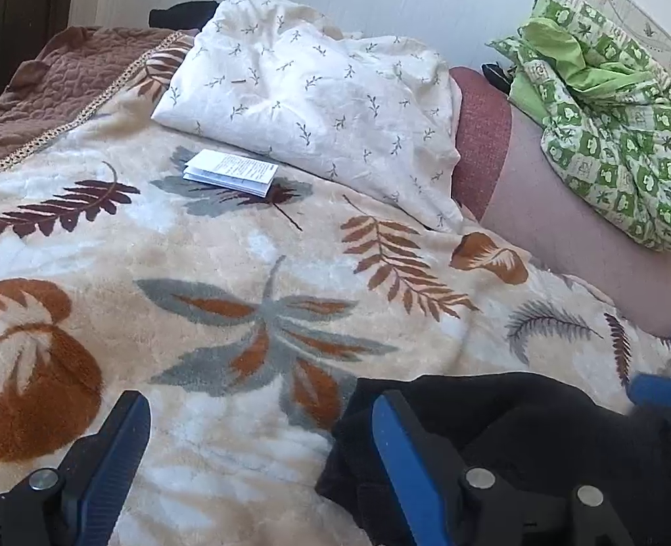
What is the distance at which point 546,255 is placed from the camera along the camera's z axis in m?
0.62

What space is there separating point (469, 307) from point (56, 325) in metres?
0.35

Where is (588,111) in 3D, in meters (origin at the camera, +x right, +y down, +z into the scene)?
(0.446, -0.272, 0.554)

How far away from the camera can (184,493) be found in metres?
0.15

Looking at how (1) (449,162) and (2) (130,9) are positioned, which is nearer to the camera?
(1) (449,162)

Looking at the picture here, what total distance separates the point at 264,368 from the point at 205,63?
372 millimetres

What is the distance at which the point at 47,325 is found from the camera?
0.16 m

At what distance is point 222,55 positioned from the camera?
1.407 feet

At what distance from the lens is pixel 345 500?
0.569 ft

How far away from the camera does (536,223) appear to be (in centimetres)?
59.7

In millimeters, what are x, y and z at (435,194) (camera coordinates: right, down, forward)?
(125, -96, 482)

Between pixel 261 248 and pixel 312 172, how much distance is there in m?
0.17

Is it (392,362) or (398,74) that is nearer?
(392,362)

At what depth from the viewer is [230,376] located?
8.36 inches

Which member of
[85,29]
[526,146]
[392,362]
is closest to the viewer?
[392,362]

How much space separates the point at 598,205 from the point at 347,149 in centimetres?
43.7

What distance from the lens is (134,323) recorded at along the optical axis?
0.20m

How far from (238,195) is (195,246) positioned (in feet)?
0.30

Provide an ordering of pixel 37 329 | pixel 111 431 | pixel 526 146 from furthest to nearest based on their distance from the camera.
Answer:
pixel 526 146 > pixel 37 329 > pixel 111 431

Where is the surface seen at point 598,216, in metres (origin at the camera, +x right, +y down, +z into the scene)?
(0.455, -0.098, 0.581)

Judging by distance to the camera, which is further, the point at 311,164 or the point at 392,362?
the point at 311,164

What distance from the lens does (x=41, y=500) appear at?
5.4 cm

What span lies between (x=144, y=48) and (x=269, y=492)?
0.53 metres
